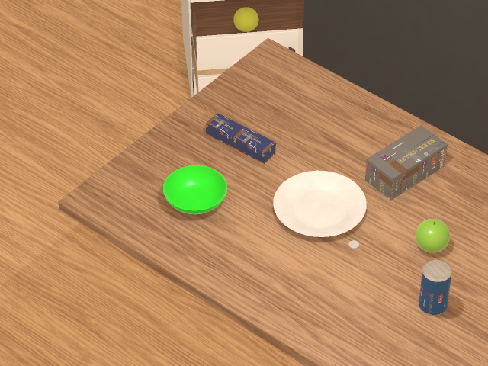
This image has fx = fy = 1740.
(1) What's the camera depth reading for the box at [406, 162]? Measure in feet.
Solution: Approx. 13.8 ft
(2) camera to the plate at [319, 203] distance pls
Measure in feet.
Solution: Approx. 13.8 ft
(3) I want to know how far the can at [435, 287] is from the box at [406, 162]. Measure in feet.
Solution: Approx. 1.4 ft
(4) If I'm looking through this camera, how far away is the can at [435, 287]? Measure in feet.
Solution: Approx. 12.8 ft
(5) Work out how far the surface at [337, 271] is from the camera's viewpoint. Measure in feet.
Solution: Approx. 13.3 ft
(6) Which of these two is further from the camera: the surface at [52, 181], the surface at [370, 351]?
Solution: The surface at [52, 181]
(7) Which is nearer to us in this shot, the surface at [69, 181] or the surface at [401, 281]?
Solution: The surface at [401, 281]
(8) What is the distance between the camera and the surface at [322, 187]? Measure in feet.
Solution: Approx. 13.9 ft
